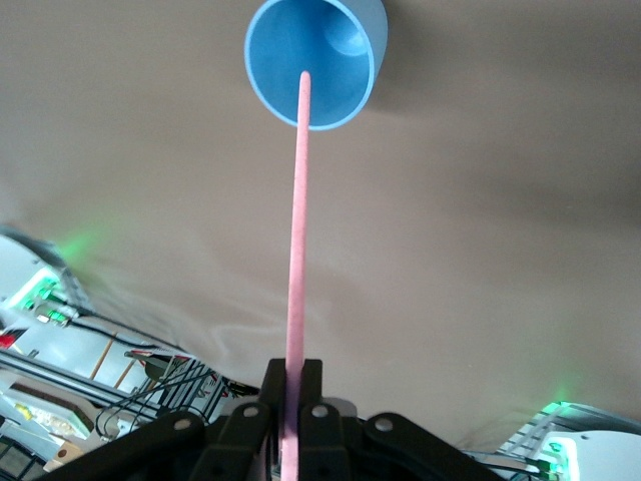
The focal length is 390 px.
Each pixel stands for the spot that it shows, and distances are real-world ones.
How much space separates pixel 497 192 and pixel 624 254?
0.13m

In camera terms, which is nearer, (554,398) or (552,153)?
(552,153)

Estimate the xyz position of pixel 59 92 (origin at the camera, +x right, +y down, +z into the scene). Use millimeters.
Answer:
(-296, -168, 432)

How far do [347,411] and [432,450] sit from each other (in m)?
0.04

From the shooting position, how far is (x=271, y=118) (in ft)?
1.23

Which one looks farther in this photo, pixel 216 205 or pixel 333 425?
pixel 216 205

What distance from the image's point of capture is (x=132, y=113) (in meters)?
0.42

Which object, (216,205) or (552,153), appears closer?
(552,153)

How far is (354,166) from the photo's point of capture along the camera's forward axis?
382 mm

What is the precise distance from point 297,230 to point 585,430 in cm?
58.2

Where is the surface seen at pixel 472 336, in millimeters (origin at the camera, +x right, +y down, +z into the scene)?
(193, 121, 498)

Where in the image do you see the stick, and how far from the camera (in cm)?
[296, 250], 17.7 cm

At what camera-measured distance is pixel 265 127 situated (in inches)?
15.06

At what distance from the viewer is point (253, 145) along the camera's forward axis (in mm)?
402

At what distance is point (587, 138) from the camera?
0.30 m

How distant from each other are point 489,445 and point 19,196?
0.88 meters

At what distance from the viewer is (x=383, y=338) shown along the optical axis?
0.56 m

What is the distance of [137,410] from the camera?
1.32 metres
